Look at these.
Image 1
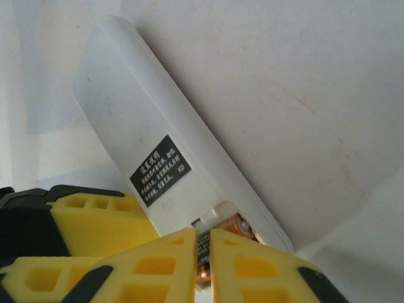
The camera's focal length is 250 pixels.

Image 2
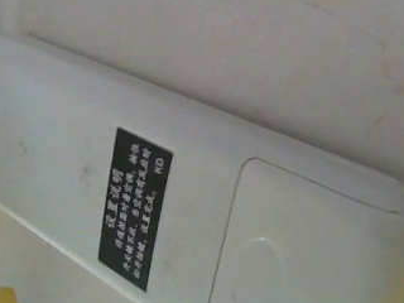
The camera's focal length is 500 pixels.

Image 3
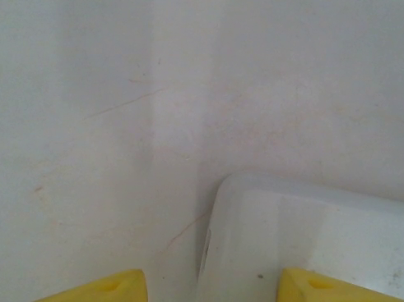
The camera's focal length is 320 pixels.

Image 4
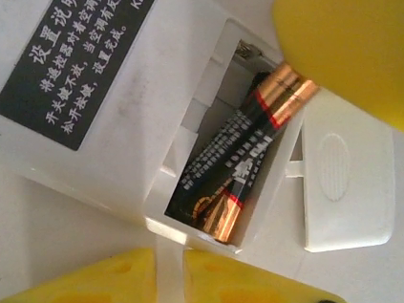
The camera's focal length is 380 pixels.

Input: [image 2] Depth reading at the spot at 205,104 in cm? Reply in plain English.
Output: The camera is 12.2 cm from the spot at 205,104.
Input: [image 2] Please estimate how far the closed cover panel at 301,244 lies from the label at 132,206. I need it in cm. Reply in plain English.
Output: Roughly 4.2 cm in a straight line.
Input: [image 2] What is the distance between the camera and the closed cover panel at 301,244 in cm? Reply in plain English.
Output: That's 9.9 cm.
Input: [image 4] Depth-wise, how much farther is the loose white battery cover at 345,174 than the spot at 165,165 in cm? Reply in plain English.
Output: The loose white battery cover at 345,174 is farther by 3.9 cm.
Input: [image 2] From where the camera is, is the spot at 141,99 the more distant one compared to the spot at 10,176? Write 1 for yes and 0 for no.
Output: 0
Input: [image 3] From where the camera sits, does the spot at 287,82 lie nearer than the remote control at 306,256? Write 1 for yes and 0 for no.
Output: 0
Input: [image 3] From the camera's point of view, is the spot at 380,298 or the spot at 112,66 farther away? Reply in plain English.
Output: The spot at 112,66, it's more distant.
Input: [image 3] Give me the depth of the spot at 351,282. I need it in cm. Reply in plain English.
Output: About 9.3 cm.
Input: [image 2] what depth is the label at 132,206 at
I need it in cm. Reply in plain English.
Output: Maybe 11.9 cm.
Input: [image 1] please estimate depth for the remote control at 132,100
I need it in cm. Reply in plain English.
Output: Maybe 10.9 cm.
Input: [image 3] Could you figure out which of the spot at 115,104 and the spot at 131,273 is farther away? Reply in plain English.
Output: Farther: the spot at 115,104
